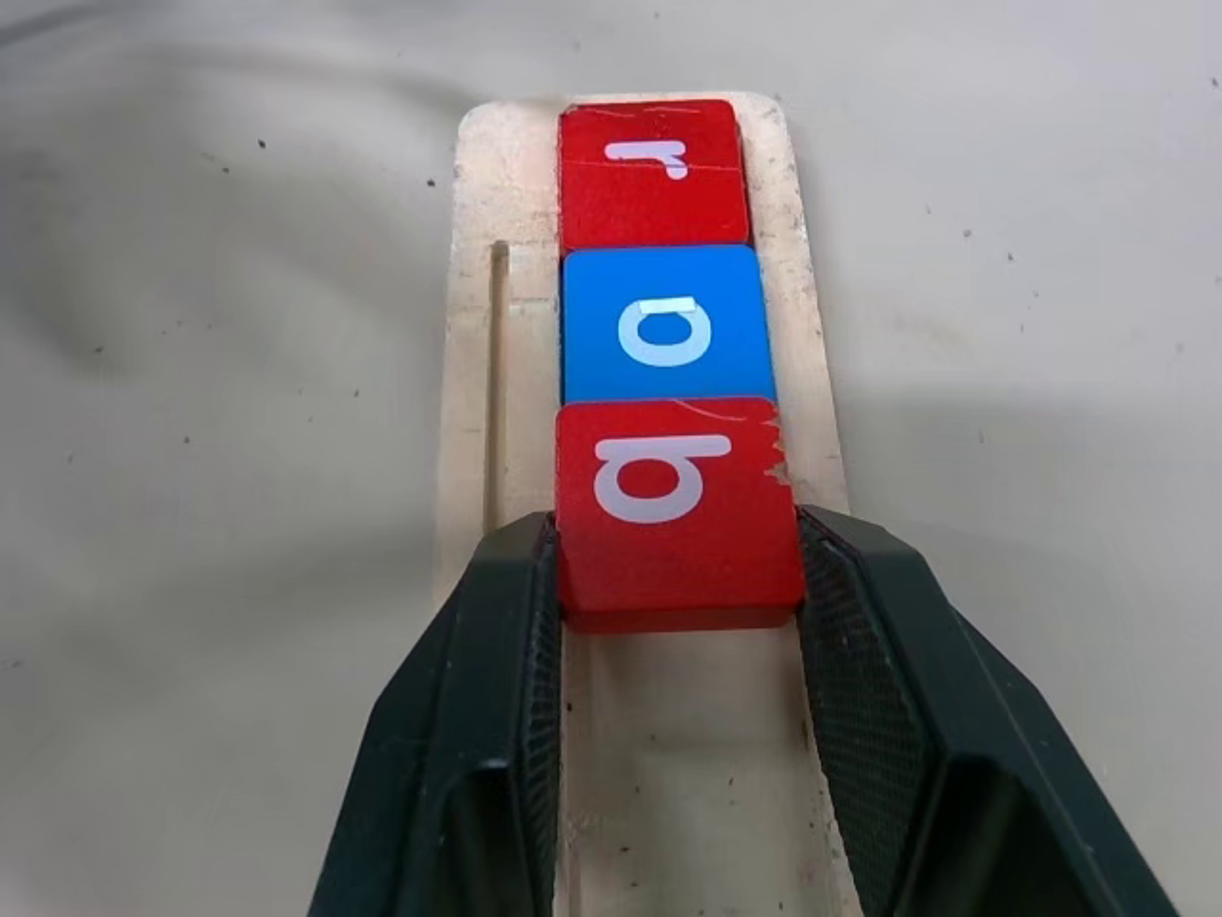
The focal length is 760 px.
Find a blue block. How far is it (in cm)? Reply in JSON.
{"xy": [663, 323], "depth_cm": 10.9}
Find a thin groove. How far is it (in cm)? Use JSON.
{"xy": [499, 277], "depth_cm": 13.0}
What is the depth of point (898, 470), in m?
0.12
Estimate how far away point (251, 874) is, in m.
0.10
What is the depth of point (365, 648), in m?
0.11
